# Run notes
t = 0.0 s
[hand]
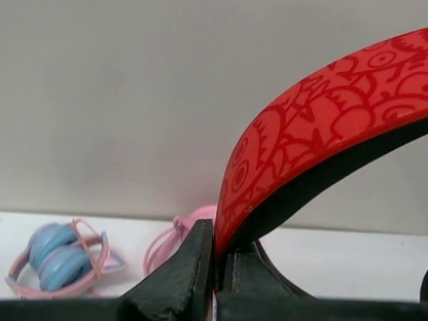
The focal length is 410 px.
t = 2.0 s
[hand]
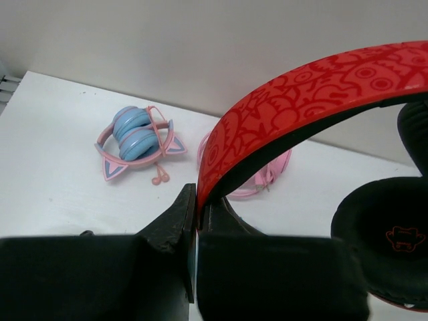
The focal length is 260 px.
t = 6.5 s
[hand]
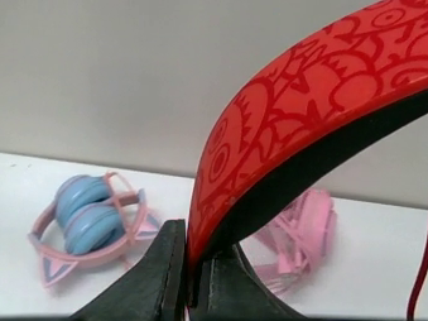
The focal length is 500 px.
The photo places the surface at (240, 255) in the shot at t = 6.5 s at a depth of five inches.
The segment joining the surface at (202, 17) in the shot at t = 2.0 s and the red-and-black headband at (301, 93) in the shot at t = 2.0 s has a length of sixteen inches.
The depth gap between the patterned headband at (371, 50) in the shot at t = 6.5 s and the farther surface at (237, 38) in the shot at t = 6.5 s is twenty inches.
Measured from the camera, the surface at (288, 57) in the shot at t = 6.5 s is four inches away.
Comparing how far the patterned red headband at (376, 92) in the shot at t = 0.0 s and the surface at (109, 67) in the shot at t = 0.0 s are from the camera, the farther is the surface at (109, 67) in the shot at t = 0.0 s.
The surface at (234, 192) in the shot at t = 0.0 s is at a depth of four inches.
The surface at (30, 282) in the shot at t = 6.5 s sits twenty-six inches from the camera.
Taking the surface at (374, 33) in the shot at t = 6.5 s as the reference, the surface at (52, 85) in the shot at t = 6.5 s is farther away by twenty-three inches.
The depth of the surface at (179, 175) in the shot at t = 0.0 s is twenty-nine inches.
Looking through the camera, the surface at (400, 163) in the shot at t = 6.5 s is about twenty-nine inches away.
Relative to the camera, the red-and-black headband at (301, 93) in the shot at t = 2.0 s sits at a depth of four inches.
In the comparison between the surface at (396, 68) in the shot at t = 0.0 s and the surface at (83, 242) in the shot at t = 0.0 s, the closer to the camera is the surface at (396, 68) in the shot at t = 0.0 s.
